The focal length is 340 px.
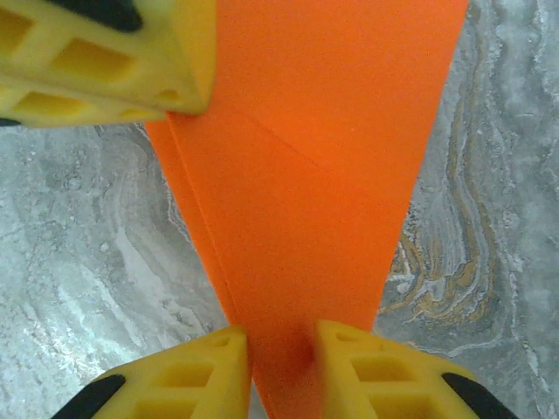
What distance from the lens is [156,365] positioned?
6.8 cm

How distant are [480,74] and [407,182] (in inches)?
2.16

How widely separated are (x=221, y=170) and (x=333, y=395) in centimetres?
6.3

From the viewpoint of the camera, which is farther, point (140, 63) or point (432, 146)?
point (432, 146)

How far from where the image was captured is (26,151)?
116 millimetres

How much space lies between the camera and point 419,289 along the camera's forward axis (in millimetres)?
117

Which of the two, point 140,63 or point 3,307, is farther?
point 3,307

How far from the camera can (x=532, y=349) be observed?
0.117 meters

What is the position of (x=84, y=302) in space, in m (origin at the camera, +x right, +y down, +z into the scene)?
(-0.064, 0.030, 0.110)

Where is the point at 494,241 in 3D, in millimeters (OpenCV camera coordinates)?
(77, 11, 121)

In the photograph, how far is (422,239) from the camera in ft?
0.393

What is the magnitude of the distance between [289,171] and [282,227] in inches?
0.68

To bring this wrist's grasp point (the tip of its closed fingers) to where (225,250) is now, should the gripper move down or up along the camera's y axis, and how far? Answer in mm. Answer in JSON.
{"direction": "up", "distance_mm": 24}

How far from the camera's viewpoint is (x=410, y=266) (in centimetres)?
11.8

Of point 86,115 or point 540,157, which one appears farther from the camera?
point 540,157

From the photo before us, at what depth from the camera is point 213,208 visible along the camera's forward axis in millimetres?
97

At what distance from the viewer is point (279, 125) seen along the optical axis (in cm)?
10.5

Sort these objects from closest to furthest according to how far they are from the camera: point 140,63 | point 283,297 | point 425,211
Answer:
point 140,63
point 283,297
point 425,211

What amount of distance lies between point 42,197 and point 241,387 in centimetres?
9.2

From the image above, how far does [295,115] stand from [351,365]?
73 mm

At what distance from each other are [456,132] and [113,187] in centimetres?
12.4

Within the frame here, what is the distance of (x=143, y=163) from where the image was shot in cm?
11.7

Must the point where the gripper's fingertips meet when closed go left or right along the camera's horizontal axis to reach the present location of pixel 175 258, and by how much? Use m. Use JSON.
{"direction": "left", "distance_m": 0.036}

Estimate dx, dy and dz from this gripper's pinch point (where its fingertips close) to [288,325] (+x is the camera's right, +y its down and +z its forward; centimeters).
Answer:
(0.1, -0.1, 0.7)

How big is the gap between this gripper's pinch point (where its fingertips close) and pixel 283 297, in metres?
0.012

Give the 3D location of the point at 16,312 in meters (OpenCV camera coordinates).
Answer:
(-0.085, 0.033, 0.109)

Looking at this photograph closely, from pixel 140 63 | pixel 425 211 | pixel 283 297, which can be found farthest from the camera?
pixel 425 211
